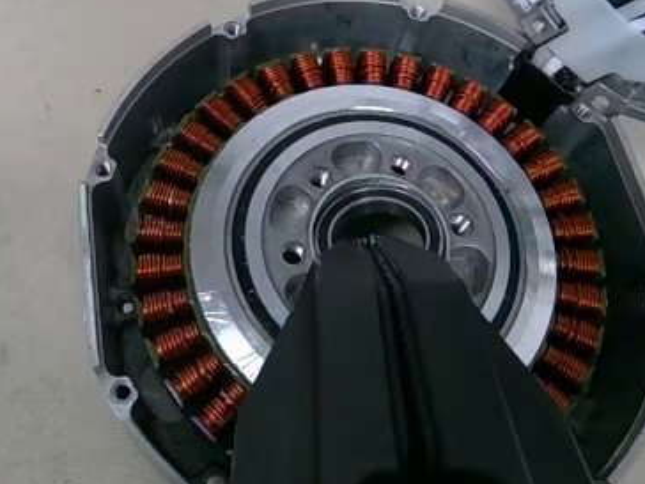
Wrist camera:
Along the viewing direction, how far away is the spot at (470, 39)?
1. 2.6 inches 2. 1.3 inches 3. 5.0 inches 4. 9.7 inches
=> 3
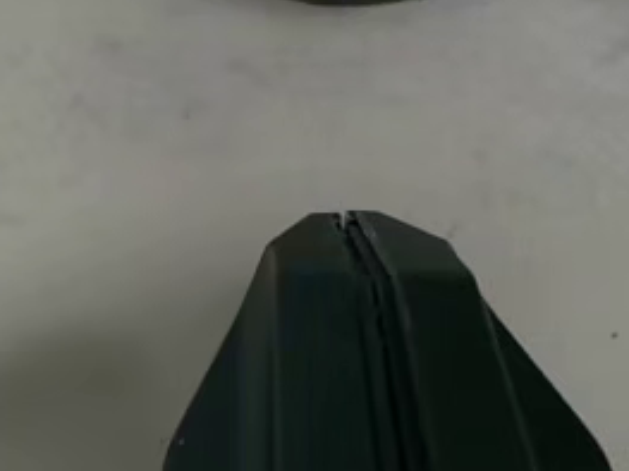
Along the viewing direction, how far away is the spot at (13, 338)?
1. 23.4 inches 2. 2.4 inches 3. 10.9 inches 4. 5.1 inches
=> 4
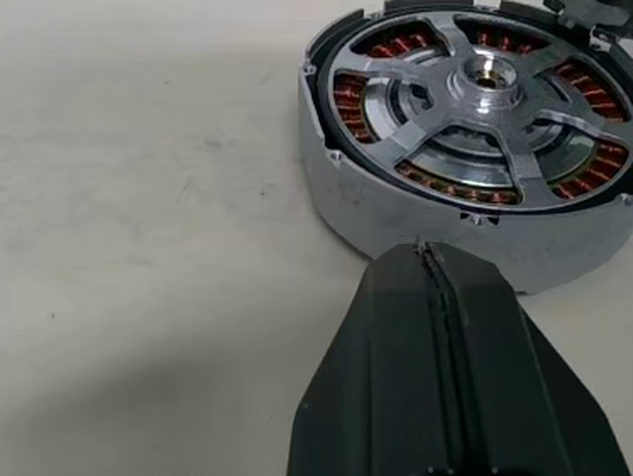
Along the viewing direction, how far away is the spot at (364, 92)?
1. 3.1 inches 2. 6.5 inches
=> 2
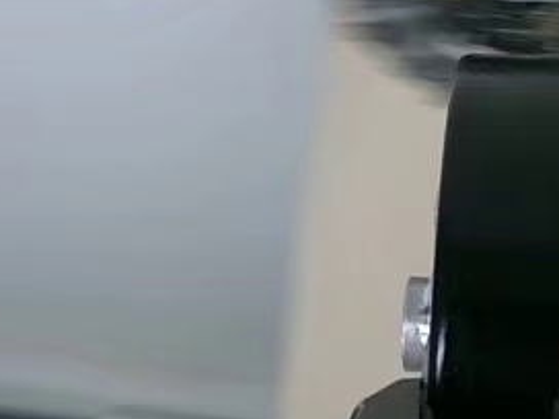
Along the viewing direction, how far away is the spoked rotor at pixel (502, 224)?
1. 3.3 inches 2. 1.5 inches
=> 1
